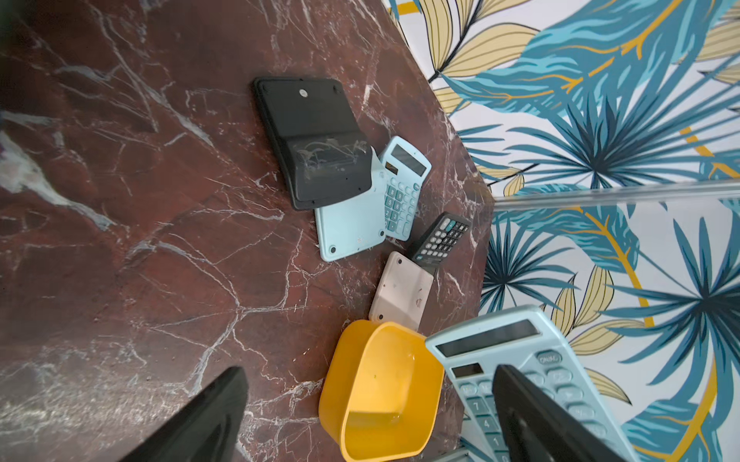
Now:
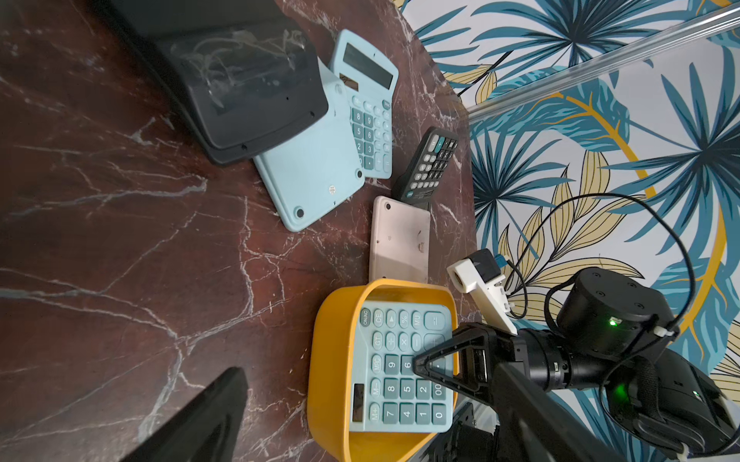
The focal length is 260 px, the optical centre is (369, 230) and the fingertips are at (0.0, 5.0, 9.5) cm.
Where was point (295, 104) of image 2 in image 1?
[350, 182]
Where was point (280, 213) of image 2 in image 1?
[320, 246]
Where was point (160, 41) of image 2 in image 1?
[289, 141]
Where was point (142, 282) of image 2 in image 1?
[233, 265]
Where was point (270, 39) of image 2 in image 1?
[346, 145]
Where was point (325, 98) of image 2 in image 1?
[370, 181]
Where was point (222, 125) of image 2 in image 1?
[305, 188]
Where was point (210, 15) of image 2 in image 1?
[317, 127]
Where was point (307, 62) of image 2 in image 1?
[365, 160]
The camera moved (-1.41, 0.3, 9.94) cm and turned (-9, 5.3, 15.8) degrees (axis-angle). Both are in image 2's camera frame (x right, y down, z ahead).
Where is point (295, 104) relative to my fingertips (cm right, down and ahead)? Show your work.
In image 1: (350, 182)
Lens distortion: small, but non-square pixels can throw off triangulation
Depth by eye ≈ 21.3 cm
Right of the camera ≈ -6.1 cm
Down from the camera ≈ -9.7 cm
Offset = (right, down, depth) − fingertips = (-6.1, -9.7, 21.3) − (0.0, 5.0, 9.5) = (-6.1, -14.7, 11.8) cm
Between the fingers? no
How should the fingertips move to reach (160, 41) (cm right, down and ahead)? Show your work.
In image 1: (289, 141)
Lens distortion: small
Corrected for the turn = (289, 141) rotated by (9, -5.3, -15.8) degrees = (226, 120)
Parallax in y = 120 − 41 = 79 px
Pixels from centre = 120 − 230 = -110 px
Depth = (focal length × move down − pixels from centre × move ahead) ÷ parallax = (260 × 0.3 − (-110) × 9.94) ÷ 79 = (78 − (-1093.4)) ÷ 79 = 1171.4 ÷ 79 = 14.8 cm
Right of the camera ≈ -12.0 cm
Down from the camera ≈ -10.2 cm
Offset = (right, down, depth) − fingertips = (-12.0, -10.2, 14.8) − (0.0, 5.0, 9.5) = (-12.0, -15.2, 5.3) cm
Between the fingers? no
